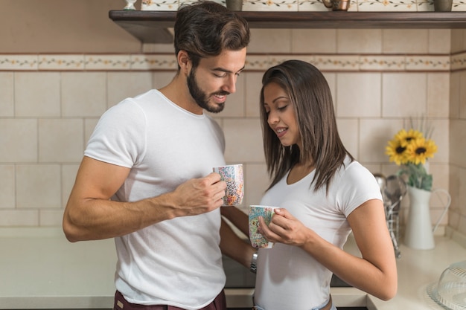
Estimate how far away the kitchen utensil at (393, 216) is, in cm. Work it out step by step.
Edges: (402, 180), (396, 256)
Physical size ≈ 29.3 cm
Size in the image = √((402 − 396)² + (256 − 180)²) = 76 px
Focal length ≈ 500 px
Distance = focal length × physical size / size in the image = 500 × 29.3 / 76 = 192.8 cm
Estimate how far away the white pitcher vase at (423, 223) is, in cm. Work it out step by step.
Edges: (427, 190), (427, 250)
Physical size ≈ 22.1 cm
Size in the image = 250 − 190 = 60 px
Distance = focal length × physical size / size in the image = 500 × 22.1 / 60 = 184.2 cm
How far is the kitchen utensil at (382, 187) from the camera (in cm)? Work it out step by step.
Edges: (375, 173), (386, 205)
Physical size ≈ 12.6 cm
Size in the image = √((386 − 375)² + (205 − 173)²) = 34 px
Distance = focal length × physical size / size in the image = 500 × 12.6 / 34 = 185.3 cm
